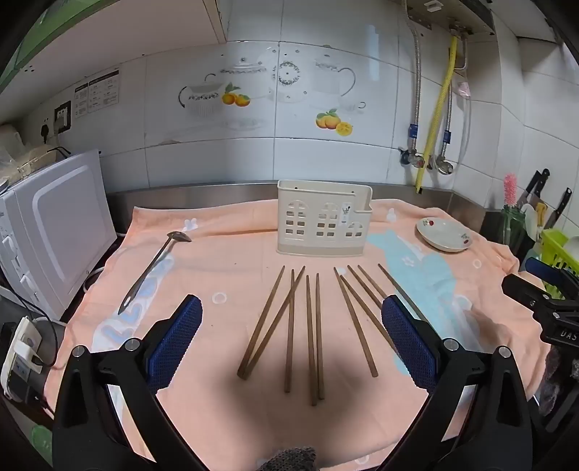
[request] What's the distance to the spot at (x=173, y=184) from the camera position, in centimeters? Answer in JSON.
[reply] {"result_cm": 49.9}
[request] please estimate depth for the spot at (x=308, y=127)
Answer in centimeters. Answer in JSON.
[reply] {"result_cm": 49.8}
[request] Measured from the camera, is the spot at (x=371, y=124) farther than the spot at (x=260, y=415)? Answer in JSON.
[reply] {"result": true}
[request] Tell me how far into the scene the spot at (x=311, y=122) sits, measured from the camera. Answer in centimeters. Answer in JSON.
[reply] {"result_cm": 49.4}
